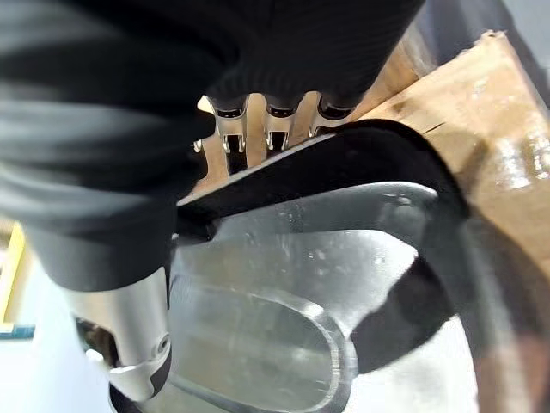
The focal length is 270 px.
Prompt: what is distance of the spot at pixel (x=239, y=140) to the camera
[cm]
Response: 15.0 cm

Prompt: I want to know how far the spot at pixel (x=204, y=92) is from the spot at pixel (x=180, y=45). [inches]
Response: 0.5 in

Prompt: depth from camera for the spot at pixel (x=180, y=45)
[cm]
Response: 5.0 cm

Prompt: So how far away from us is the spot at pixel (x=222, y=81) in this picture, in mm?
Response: 73 mm

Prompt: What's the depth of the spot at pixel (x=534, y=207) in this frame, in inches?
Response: 5.4 in

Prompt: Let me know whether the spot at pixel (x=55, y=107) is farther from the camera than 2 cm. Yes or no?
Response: yes

